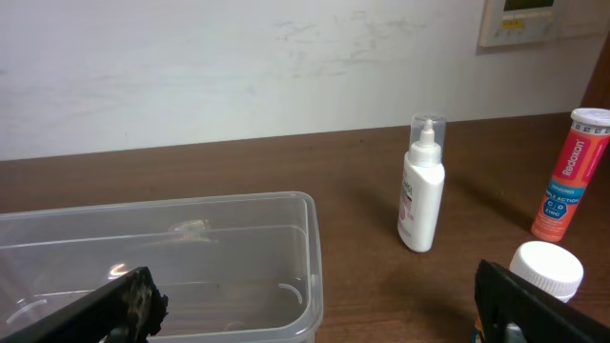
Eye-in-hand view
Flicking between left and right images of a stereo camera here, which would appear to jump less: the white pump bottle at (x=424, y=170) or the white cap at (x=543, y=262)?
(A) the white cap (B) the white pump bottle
(B) the white pump bottle
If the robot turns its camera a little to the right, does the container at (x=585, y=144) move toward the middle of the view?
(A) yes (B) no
(A) yes
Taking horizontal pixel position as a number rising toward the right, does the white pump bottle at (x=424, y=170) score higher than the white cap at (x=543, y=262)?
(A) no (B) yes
(A) no
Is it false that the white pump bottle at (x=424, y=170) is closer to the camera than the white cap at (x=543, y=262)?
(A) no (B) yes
(B) yes
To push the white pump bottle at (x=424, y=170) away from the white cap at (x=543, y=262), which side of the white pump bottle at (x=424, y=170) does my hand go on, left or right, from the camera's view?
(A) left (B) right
(B) right
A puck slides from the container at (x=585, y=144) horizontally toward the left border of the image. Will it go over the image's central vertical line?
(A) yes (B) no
(A) yes
